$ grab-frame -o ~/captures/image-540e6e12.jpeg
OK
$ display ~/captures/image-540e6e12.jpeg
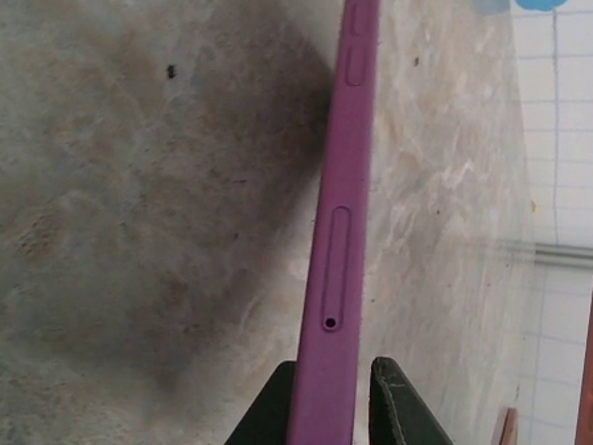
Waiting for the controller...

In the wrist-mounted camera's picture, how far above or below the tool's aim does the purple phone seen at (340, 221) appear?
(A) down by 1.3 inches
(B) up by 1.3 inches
(B) up by 1.3 inches

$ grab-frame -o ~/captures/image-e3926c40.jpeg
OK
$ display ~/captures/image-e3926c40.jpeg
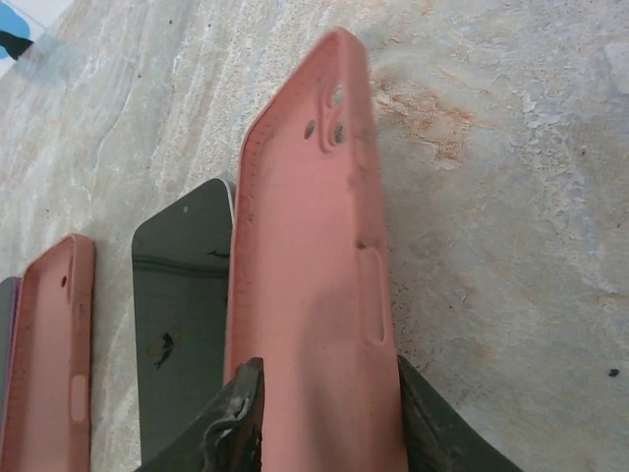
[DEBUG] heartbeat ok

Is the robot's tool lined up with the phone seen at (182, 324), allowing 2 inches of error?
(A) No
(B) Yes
(A) No

